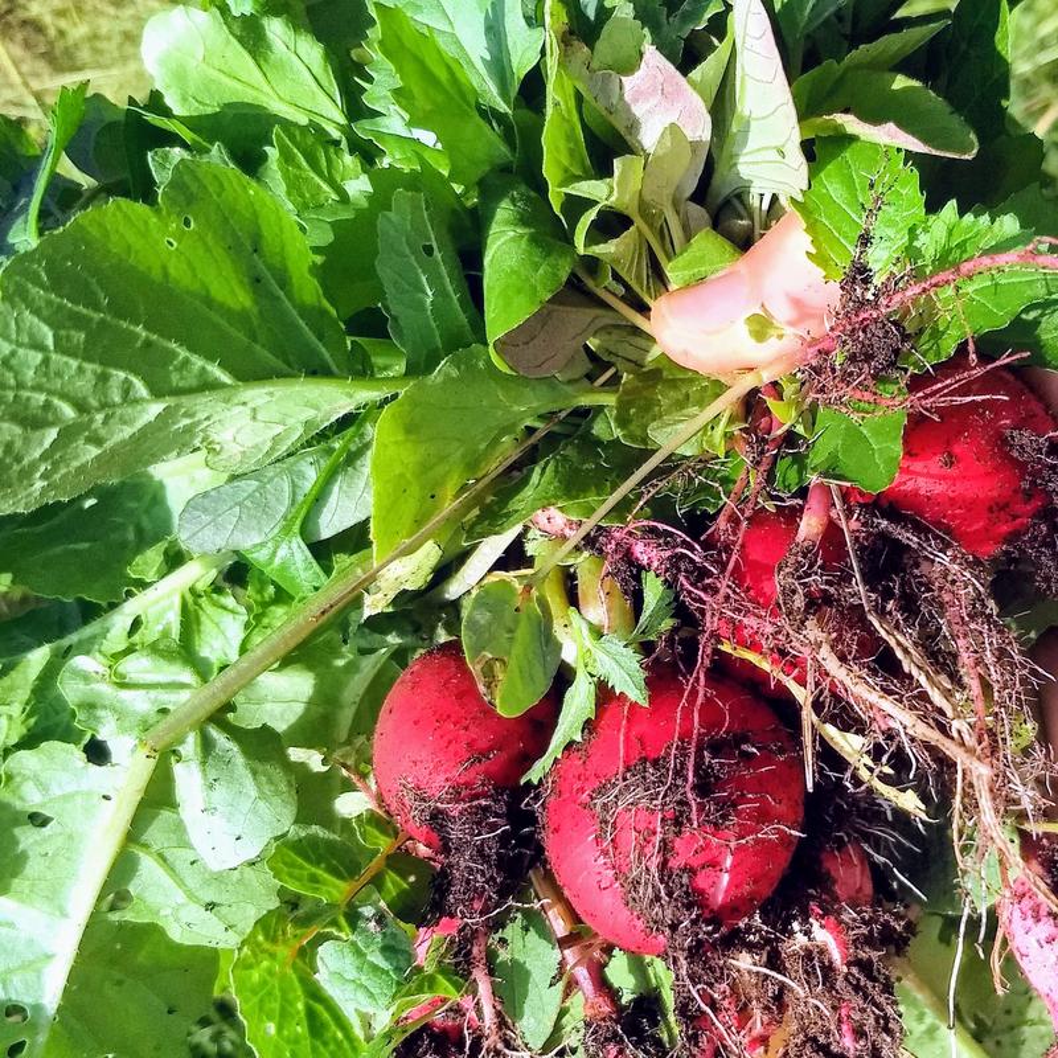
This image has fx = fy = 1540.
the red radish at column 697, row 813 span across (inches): 1.5
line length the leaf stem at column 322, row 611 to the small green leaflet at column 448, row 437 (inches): 1.3
